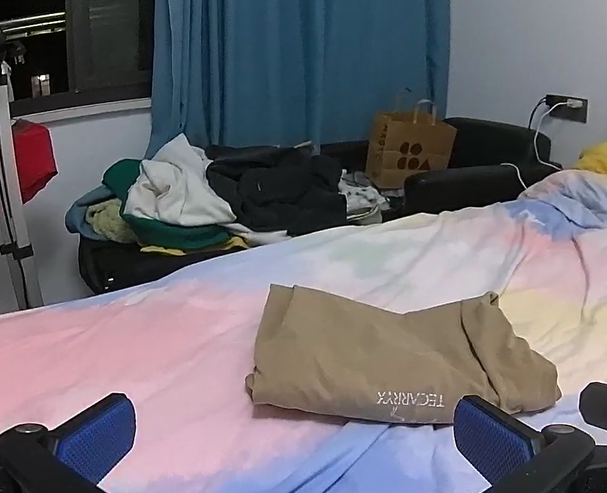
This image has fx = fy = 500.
How far is it from pixel (598, 193) over to pixel (444, 323)? I need it in centimeters. Digits only. 81
Give the 3D distance separating pixel (488, 149) and pixel (497, 145). I need it in centimeters. Digits only. 4
Which one is closer up, pixel (262, 179) or pixel (444, 323)? pixel (444, 323)
Distance of pixel (488, 149) from camera < 90 cm? Return a boolean. false
Depth comparison between pixel (497, 145) and pixel (598, 193): which is farther? pixel (497, 145)
Tell me the distance from the camera to pixel (74, 29). I need it in centimeters. Digits only. 157
